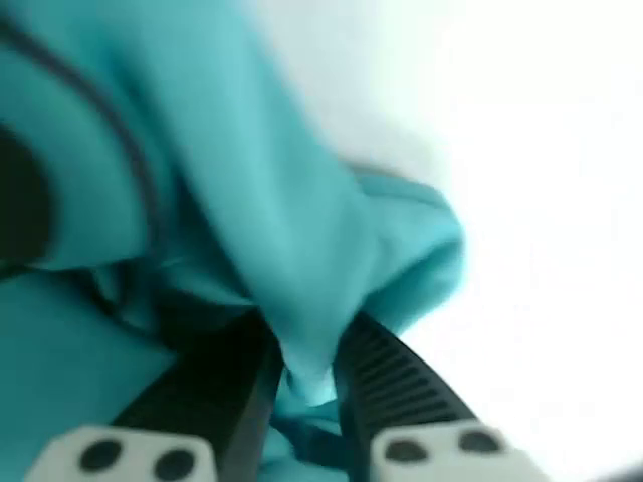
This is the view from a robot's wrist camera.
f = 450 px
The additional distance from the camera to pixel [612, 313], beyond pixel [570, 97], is three centimetres.
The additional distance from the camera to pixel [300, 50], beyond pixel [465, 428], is three centimetres.
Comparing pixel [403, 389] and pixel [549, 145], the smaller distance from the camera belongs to pixel [403, 389].
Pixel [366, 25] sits eleven centimetres from the camera.
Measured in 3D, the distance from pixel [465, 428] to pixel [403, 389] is two centimetres.
